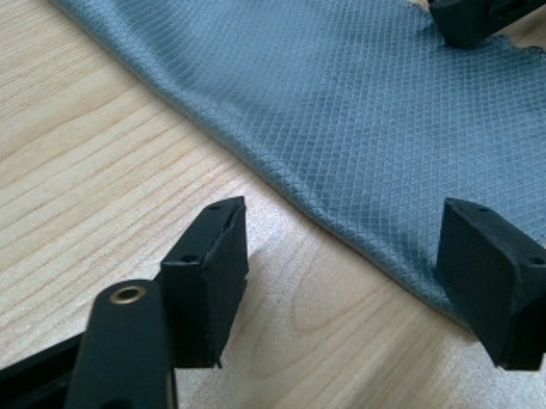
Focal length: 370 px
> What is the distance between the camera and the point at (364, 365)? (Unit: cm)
Looks like 9.3 cm.
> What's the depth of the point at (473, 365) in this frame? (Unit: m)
Depth: 0.091 m.
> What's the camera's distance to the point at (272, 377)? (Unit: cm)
Its depth is about 9.4 cm.
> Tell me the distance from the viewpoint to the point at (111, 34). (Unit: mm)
The depth is 159 mm.
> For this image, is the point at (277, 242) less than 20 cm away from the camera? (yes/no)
yes
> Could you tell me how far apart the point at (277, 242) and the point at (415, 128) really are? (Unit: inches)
About 2.7 in apart.
